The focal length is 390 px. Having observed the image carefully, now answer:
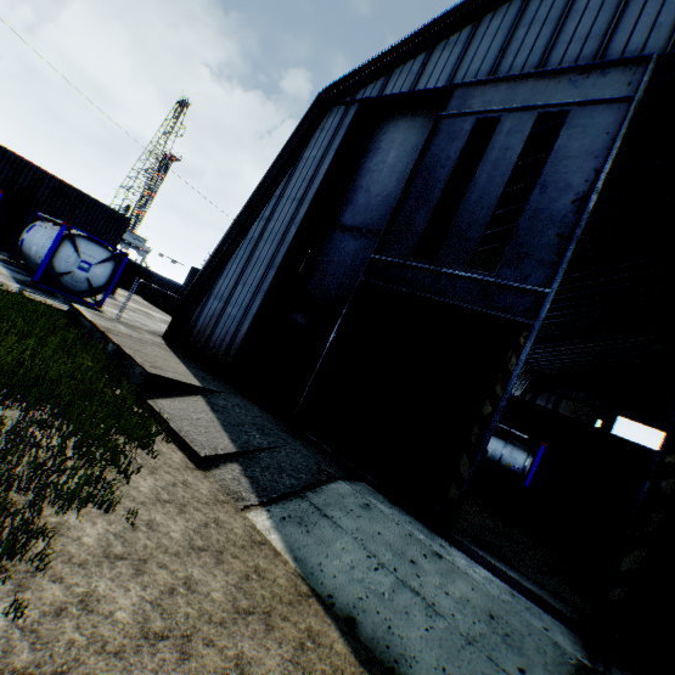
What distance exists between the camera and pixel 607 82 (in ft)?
27.4

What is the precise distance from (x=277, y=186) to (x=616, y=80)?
1035 cm

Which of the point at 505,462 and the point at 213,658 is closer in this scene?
the point at 213,658

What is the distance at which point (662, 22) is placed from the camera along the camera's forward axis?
8257 millimetres

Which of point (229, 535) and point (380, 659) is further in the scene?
point (229, 535)

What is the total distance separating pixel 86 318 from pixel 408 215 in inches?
403

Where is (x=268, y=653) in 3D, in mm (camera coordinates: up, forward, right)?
(-2941, 3661, -648)

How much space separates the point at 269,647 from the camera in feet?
12.3

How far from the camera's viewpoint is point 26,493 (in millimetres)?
4129

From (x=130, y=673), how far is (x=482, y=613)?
14.4 ft

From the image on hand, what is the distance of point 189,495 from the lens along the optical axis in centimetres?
580

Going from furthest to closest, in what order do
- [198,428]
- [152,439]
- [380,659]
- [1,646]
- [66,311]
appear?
[66,311], [198,428], [152,439], [380,659], [1,646]

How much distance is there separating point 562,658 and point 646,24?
12.0 meters

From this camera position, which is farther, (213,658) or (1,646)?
(213,658)

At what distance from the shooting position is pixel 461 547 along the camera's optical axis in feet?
22.8

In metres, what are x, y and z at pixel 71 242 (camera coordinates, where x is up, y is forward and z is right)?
(4.30, 17.40, -12.00)

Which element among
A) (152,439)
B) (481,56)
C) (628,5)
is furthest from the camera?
(481,56)

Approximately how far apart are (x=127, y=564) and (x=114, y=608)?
0.58 meters

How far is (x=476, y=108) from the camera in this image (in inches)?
401

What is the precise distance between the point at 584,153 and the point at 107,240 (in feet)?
108

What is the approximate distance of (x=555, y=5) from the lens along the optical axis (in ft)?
32.8

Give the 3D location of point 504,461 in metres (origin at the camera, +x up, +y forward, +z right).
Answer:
(-7.09, 22.48, 9.55)

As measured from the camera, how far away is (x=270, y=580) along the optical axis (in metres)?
4.74
